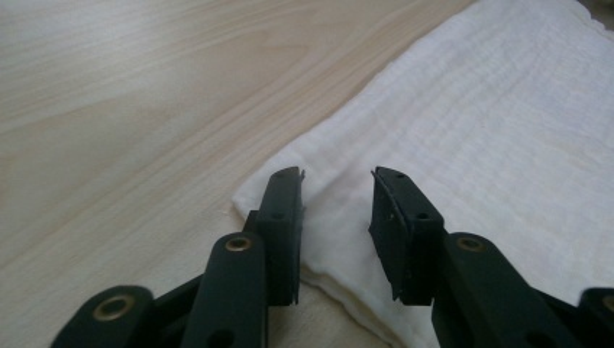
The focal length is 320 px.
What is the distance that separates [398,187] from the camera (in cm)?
8.7

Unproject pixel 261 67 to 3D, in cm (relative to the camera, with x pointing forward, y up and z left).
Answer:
(15.7, 5.3, 2.3)

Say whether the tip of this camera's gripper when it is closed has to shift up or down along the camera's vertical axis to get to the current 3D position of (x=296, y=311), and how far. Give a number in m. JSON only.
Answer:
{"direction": "down", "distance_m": 0.037}

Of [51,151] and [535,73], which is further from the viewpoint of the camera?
[535,73]

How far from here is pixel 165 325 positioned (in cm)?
6.0

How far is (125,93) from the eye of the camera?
0.133 m

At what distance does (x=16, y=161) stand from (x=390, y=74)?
0.168 metres

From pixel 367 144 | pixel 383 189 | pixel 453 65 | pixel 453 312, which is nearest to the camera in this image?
pixel 453 312

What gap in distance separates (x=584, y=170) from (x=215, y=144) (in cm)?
18.7

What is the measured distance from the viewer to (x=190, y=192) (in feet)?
0.380

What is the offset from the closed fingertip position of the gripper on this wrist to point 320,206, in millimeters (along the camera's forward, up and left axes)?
(-11, -3, 5)

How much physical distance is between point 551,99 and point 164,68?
0.220 m

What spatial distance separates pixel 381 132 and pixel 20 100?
0.149 m

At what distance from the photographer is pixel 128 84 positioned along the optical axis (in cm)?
13.5

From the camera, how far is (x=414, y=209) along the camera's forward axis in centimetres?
7.6

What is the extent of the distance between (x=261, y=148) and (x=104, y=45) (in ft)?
0.295

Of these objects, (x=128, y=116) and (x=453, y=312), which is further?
(x=128, y=116)

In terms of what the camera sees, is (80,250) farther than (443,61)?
No

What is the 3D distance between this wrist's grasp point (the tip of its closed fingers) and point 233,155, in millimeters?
44

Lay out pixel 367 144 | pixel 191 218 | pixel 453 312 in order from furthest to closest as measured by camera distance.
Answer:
pixel 367 144
pixel 191 218
pixel 453 312

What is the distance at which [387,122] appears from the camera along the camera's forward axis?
153 millimetres

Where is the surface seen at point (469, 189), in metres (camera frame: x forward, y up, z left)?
(0.142, -0.007, -0.074)

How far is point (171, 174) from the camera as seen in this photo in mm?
118

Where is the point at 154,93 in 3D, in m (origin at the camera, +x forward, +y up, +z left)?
(0.136, 0.035, 0.066)

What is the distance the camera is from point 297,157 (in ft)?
0.388

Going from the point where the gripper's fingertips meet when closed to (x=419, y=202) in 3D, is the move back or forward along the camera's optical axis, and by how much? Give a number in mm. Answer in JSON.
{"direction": "back", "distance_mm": 34}

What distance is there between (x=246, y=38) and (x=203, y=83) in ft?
0.133
